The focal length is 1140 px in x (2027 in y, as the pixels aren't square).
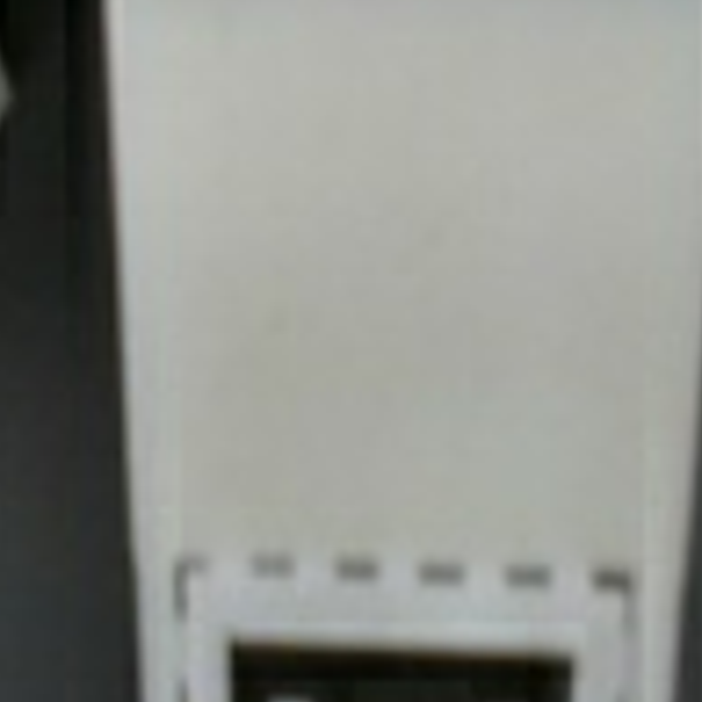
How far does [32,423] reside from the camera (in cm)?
9.4

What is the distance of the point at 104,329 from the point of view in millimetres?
93

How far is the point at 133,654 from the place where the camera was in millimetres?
99

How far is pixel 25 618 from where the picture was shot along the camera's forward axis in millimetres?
98

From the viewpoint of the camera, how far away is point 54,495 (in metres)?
0.096

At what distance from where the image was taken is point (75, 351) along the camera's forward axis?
9.3cm

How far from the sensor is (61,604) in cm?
9.8

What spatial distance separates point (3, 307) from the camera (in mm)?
92
